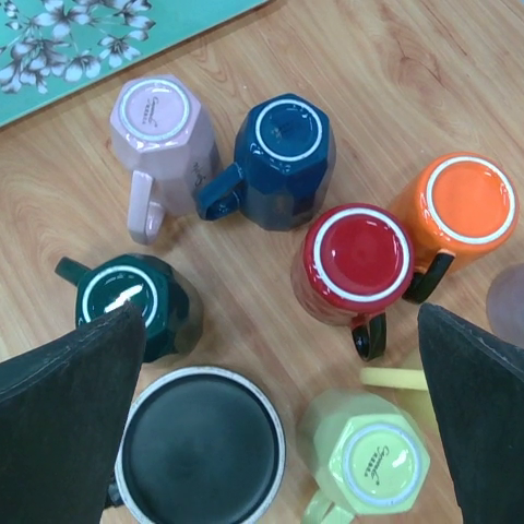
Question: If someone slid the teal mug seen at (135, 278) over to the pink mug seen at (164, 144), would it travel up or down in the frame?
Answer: Up.

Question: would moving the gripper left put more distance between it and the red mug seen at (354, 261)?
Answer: Yes.

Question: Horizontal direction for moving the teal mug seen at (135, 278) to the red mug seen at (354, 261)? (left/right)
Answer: Right.

